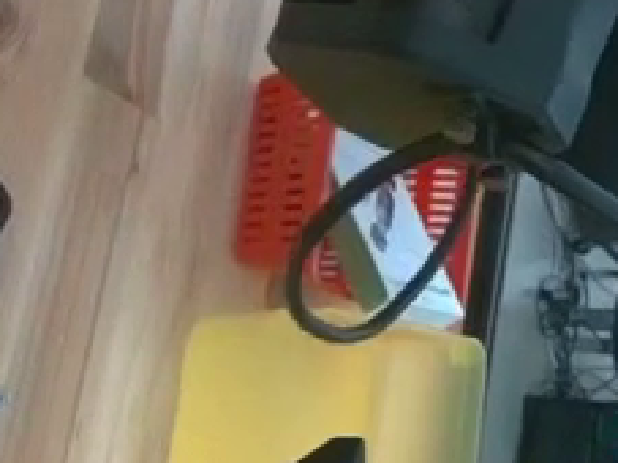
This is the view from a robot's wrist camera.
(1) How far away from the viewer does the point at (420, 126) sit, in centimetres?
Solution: 22.5 centimetres
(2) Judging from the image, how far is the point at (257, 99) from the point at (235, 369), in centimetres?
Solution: 12.9 centimetres
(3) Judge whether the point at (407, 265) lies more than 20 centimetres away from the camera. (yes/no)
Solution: Yes
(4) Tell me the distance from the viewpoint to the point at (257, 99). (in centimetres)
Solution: 43.6 centimetres
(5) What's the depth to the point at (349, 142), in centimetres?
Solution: 43.6 centimetres
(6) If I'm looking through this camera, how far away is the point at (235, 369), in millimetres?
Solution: 404 millimetres
